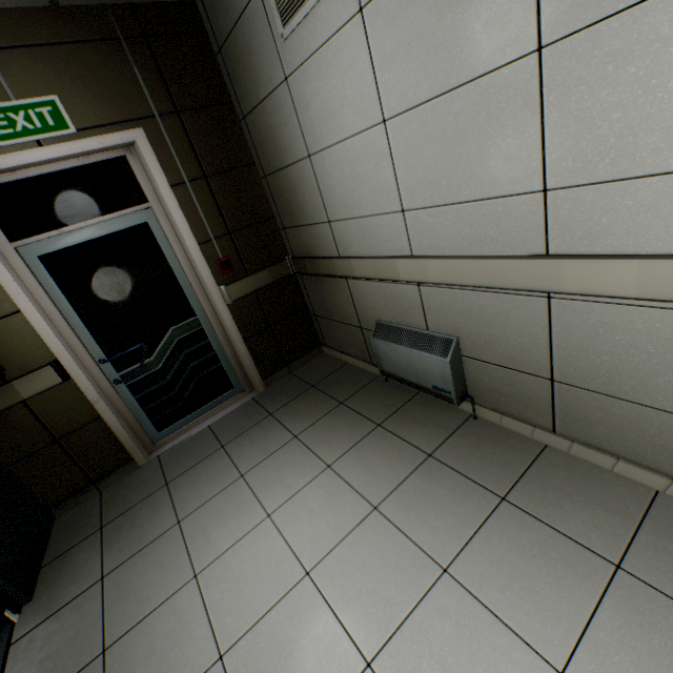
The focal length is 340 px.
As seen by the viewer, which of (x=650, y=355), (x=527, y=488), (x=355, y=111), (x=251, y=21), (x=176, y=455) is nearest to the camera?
(x=650, y=355)

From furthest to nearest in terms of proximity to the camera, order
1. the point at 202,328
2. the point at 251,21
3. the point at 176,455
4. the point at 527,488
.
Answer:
the point at 202,328, the point at 176,455, the point at 251,21, the point at 527,488

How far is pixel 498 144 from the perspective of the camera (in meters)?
1.46

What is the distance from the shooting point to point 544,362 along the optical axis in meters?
1.80

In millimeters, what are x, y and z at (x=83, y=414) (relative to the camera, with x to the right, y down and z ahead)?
(-2081, 645, 2770)

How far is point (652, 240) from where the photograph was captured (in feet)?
3.99

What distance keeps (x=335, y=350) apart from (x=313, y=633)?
250 centimetres

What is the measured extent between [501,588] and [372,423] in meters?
1.33

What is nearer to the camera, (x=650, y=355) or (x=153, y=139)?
(x=650, y=355)

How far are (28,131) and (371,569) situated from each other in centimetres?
346

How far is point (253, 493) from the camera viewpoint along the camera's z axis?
2385 millimetres

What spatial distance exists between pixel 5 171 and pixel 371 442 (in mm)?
3178

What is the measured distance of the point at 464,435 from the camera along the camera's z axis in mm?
2273

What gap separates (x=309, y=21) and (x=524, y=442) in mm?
2792

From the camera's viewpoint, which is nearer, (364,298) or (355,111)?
(355,111)

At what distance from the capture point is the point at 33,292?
8.34 ft

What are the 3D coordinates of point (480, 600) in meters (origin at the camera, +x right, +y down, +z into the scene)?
(0.62, 1.14, 1.46)

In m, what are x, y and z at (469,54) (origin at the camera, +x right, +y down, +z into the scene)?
(0.55, -1.16, 1.38)

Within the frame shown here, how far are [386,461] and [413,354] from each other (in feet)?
2.50

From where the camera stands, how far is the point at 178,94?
107 inches

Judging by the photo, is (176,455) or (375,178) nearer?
(375,178)

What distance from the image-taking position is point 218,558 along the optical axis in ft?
6.61

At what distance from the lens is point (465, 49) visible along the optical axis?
1.39 meters
